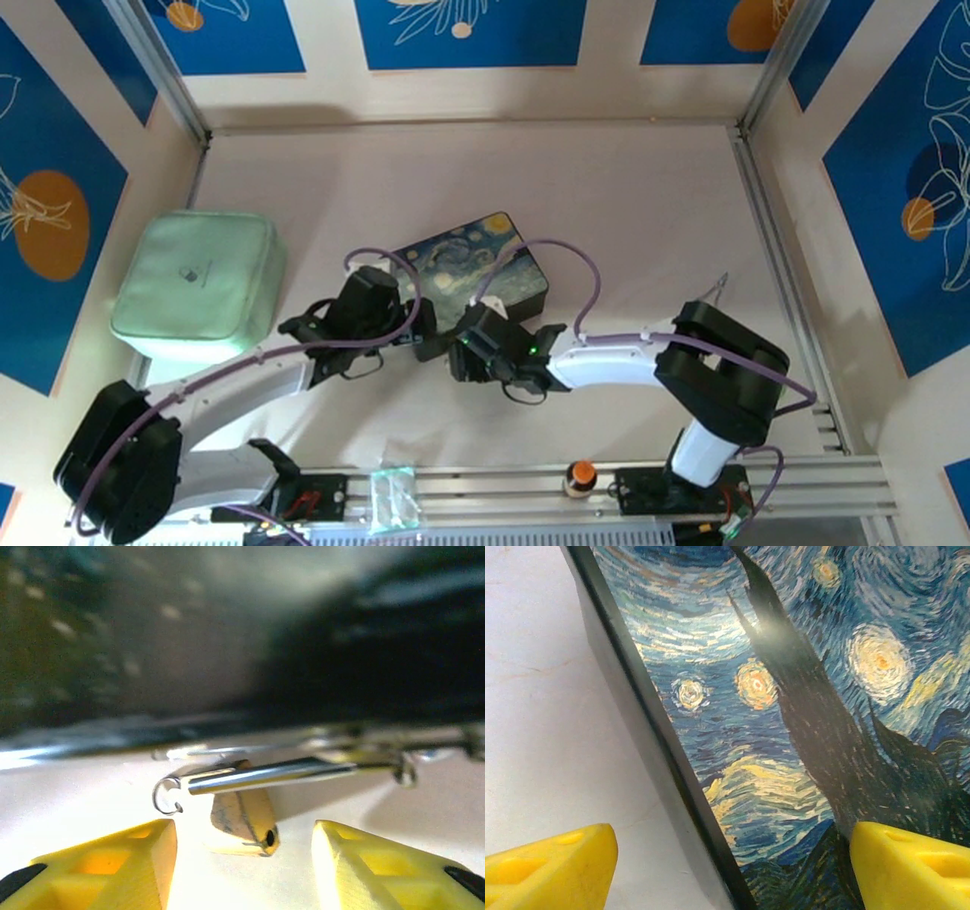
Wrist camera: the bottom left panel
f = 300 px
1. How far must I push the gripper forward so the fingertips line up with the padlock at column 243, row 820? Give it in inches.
Estimated 0.4 inches.
